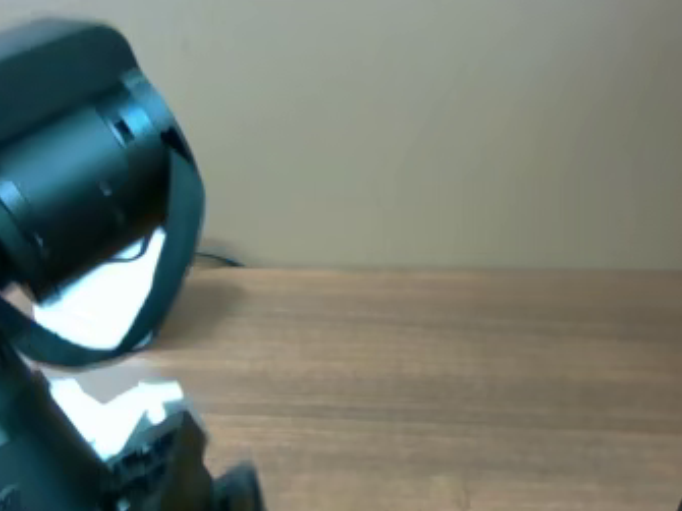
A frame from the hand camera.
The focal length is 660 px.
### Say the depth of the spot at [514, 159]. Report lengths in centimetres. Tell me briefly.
60.3 cm.

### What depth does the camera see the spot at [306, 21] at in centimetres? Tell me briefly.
About 56.0 cm from the camera.

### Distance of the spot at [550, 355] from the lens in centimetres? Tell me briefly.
Roughly 49.5 cm from the viewpoint.

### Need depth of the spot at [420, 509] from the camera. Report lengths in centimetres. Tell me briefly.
Looks like 34.5 cm.

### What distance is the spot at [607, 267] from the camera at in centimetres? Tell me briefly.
64.2 cm, roughly.

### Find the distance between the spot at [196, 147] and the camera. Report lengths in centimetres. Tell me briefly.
Somewhere near 60.3 cm.

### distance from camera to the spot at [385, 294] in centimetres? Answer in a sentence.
Its depth is about 58.7 cm.

